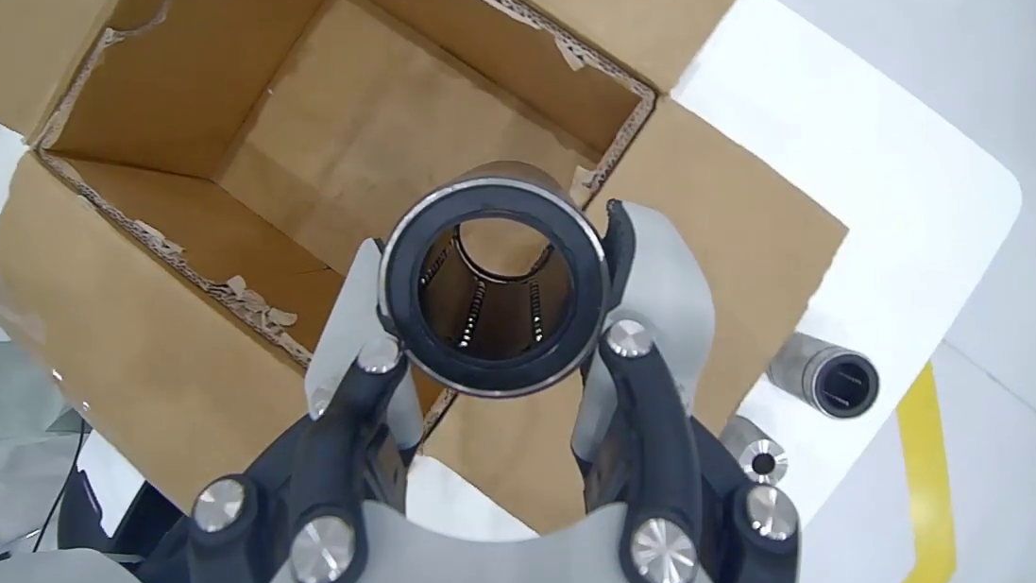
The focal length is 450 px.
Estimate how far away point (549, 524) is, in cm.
23.8
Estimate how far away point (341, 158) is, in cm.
40.0
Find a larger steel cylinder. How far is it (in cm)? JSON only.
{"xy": [497, 313], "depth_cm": 12.3}
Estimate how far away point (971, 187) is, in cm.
36.5
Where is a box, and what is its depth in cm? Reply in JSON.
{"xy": [246, 40], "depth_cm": 35.2}
